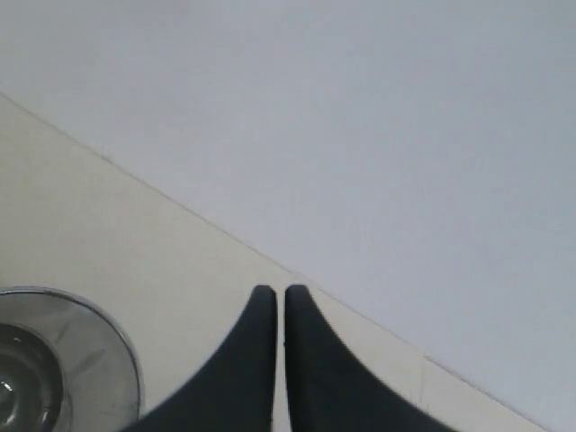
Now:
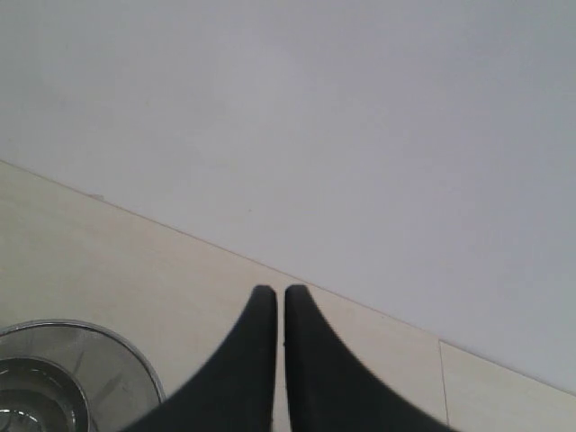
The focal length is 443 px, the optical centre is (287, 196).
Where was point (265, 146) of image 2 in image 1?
[284, 140]
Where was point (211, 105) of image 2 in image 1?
[235, 90]
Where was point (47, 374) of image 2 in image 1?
[28, 344]
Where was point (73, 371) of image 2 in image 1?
[54, 343]
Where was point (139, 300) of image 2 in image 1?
[131, 274]
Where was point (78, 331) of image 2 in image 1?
[66, 303]
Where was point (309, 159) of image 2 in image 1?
[327, 162]
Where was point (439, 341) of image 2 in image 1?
[423, 358]
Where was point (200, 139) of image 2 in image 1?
[218, 122]
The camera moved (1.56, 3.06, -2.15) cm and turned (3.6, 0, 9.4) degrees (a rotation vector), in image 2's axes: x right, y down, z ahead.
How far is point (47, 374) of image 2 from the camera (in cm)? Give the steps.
Match in image 1: (28, 344)
Lens distortion: small
With the camera's turn undone = (28, 344) rotated by (-3.6, 0, -9.4) degrees = (52, 417)
Shift in y = 417 - 374 = 43 px
Pixels from centre = 417 - 196 = 221 px
Depth = (focal length · move down - pixels from centre · move ahead) / shift = (443 · 3.06 - 221 · (-2.15)) / 43 = (1355.58 - (-475.15)) / 43 = 1830.73 / 43 = 42.6 cm
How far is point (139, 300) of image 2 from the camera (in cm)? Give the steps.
Match in image 1: (131, 274)
Lens distortion: small
With the camera's turn undone = (131, 274) rotated by (-3.6, 0, -9.4) degrees = (146, 328)
Shift in y = 328 - 300 = 28 px
Pixels from centre = 328 - 196 = 132 px
Depth = (focal length · move down - pixels from centre · move ahead) / shift = (443 · 3.06 - 132 · (-2.15)) / 28 = (1355.58 - (-283.8)) / 28 = 1639.38 / 28 = 58.5 cm
